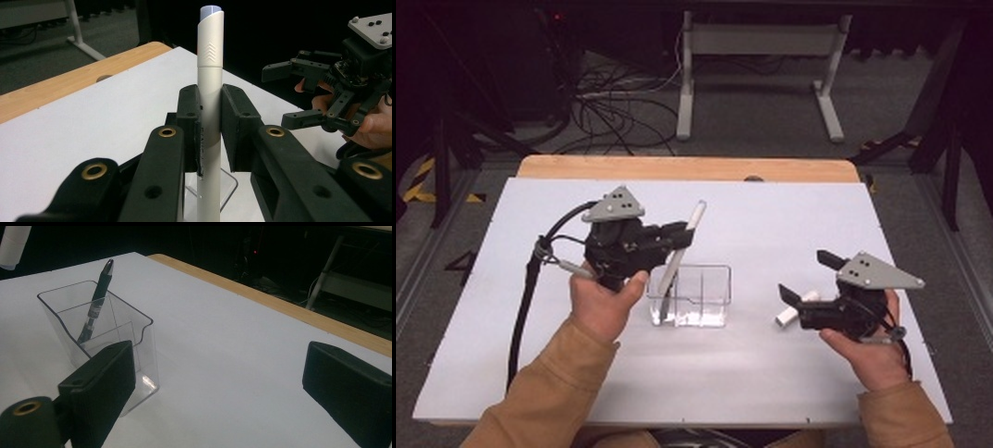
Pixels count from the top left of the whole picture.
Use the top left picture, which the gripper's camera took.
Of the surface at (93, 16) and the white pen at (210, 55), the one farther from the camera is the surface at (93, 16).
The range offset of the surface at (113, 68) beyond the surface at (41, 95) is 10.5cm.
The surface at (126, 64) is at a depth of 53.4cm.
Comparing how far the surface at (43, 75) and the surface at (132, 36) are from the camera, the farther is the surface at (132, 36).
